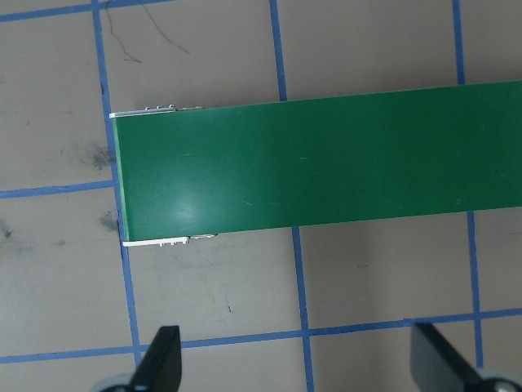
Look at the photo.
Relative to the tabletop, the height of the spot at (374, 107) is 0.068m.
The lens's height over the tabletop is 0.520m.
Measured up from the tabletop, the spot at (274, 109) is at 0.068m.
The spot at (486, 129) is 0.065m above the tabletop.
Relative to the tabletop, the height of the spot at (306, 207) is 0.071m.
